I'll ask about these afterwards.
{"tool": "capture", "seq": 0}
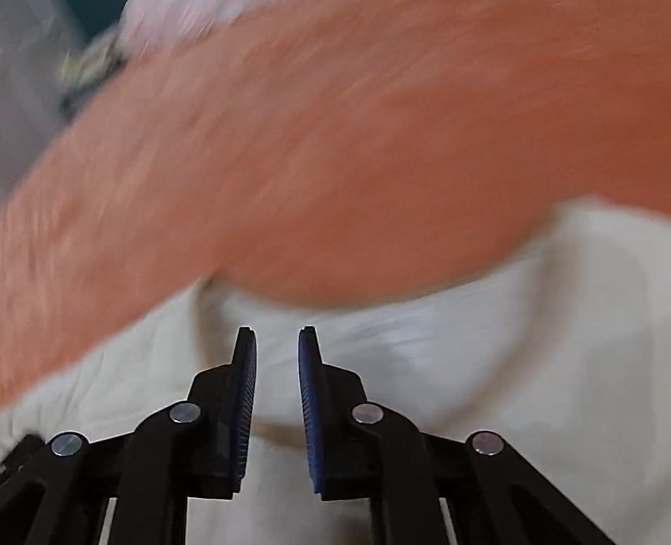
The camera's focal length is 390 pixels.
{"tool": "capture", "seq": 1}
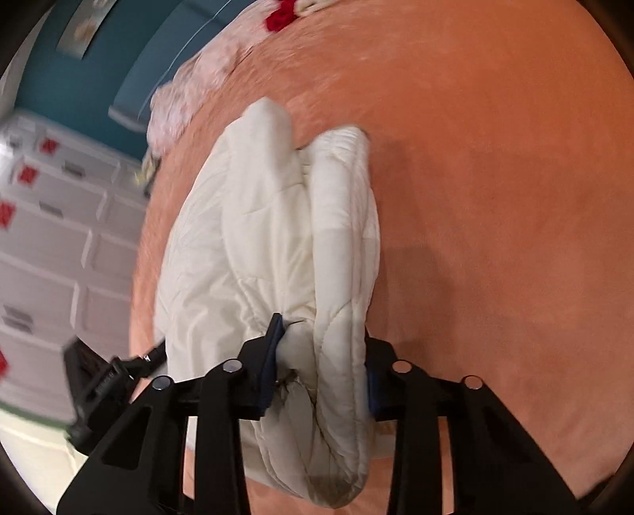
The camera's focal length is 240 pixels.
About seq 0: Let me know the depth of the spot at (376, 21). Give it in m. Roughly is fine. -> 0.46
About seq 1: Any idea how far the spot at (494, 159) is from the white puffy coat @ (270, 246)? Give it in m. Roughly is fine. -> 0.17
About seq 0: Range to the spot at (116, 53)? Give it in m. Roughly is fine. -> 1.10
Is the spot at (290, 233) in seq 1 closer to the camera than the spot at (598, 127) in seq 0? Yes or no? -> yes
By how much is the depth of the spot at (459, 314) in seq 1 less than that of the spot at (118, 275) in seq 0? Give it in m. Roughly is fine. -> 0.13
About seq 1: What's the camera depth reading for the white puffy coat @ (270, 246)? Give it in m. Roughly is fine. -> 0.14
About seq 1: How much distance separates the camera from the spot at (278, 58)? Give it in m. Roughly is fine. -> 0.50
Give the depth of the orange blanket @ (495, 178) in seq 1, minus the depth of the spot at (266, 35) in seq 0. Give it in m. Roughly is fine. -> -0.44
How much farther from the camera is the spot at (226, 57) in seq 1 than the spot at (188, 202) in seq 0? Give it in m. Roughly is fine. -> 0.53
